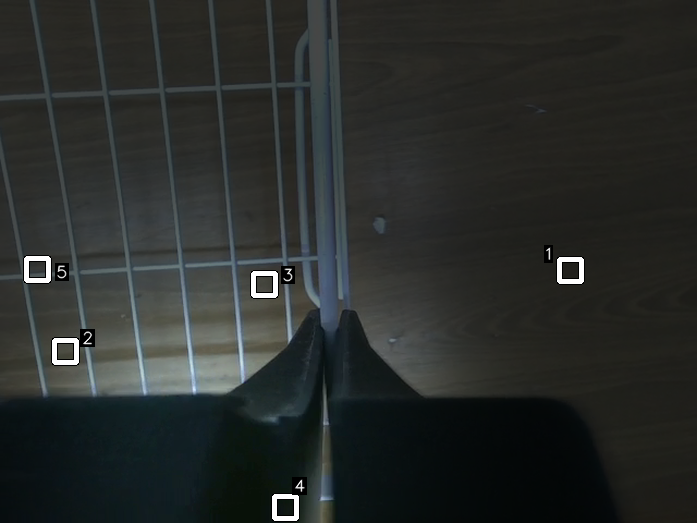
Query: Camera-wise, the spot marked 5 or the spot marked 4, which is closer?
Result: The spot marked 4
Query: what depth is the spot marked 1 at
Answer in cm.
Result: Approx. 27.4 cm
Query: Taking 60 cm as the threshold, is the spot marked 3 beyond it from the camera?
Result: No
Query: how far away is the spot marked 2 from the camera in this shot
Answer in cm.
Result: Approx. 26.7 cm
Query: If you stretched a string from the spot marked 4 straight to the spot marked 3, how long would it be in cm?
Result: Approx. 20.9 cm
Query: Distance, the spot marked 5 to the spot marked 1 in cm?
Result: Approx. 33.2 cm
